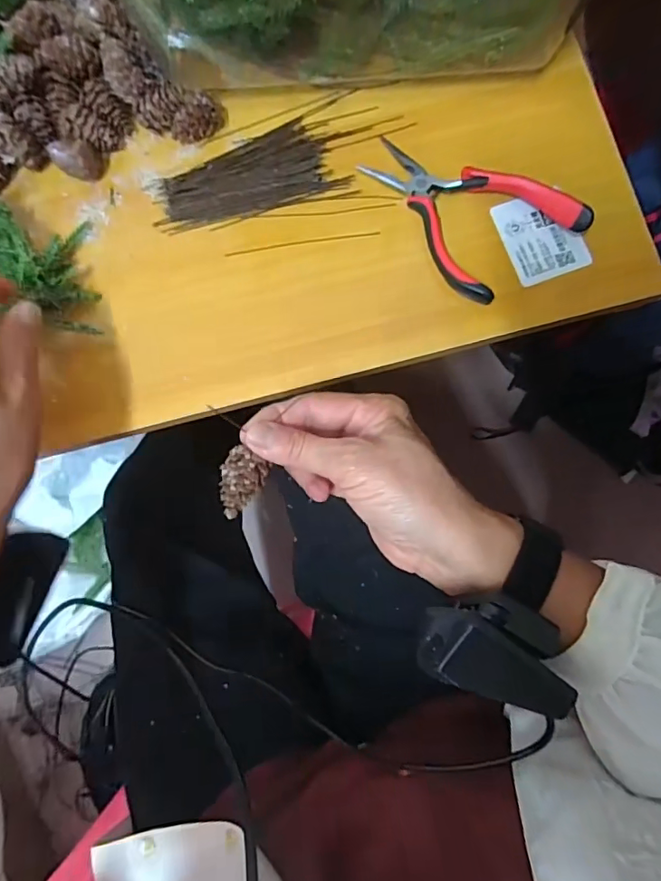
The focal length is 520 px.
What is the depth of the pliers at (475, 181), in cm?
33.4
